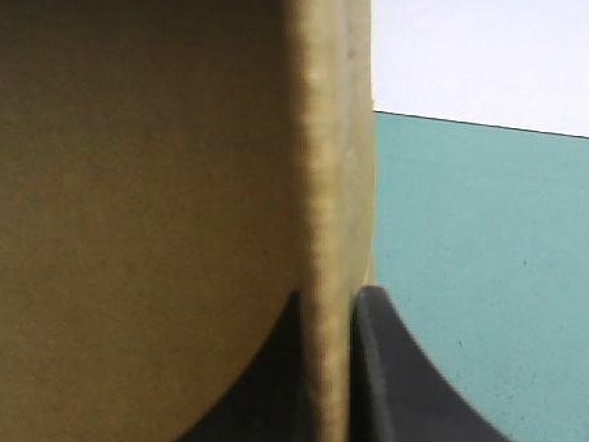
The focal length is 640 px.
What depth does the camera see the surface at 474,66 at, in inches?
Roughly 22.9in from the viewpoint.
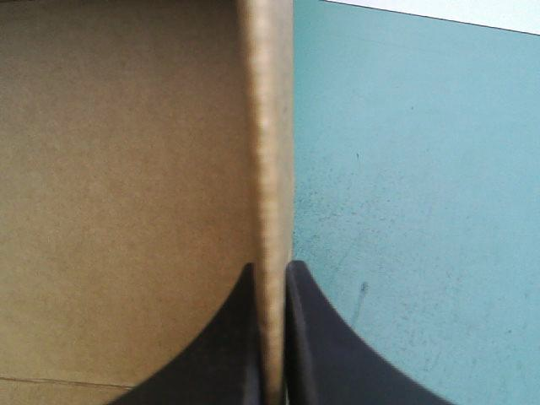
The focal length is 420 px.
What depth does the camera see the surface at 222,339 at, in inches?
Roughly 3.1in from the viewpoint.
